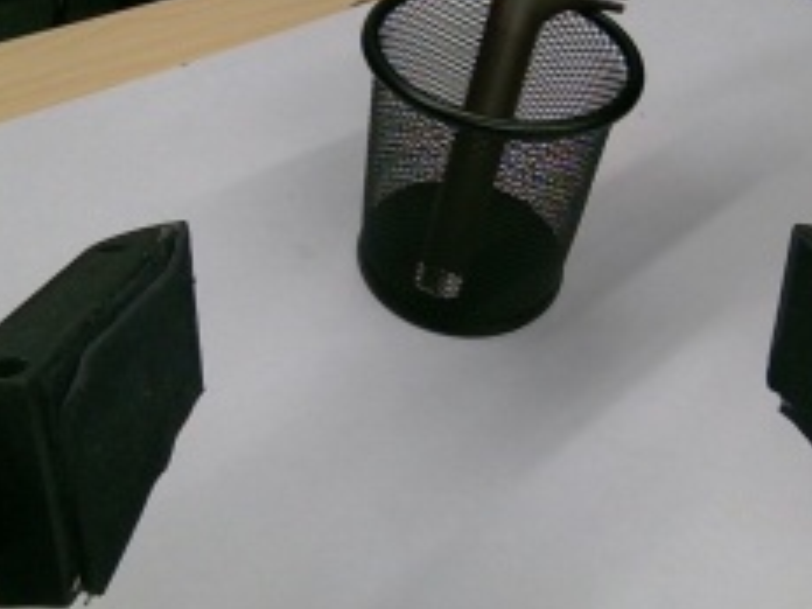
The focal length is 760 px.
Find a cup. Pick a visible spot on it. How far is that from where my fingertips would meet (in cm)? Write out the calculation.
Where the fingertips would meet: pixel (505, 279), depth ≈ 11.2 cm
Cup: pixel (495, 176), depth ≈ 23.1 cm
Ahead = object depth − fingertip depth = 23.1 − 11.2 = 11.9 cm
Right of the fingertips ≈ 0.8 cm
Down from the fingertips ≈ -2.9 cm
Straight-line distance = √(ahead² + right² + down²) = √(11.9² + 0.8² + (-2.9)²) = 12.3 cm
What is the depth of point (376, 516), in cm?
23.4
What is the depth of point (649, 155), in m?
0.38
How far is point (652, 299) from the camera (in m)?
0.31
